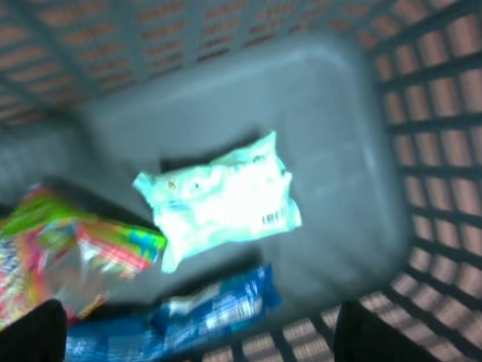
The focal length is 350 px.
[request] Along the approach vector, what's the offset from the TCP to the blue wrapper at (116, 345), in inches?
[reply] 5.1 inches
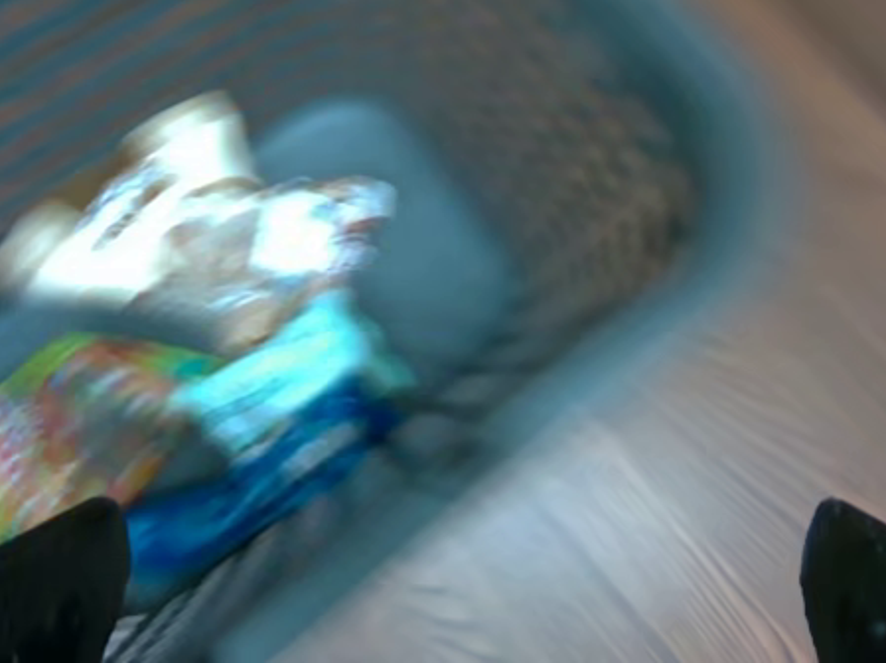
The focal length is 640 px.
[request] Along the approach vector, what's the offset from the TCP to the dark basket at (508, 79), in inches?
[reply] 17.0 inches
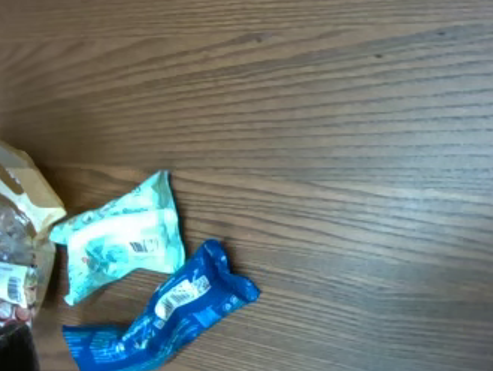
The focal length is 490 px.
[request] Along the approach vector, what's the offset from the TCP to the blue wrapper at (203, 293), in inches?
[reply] 8.9 inches
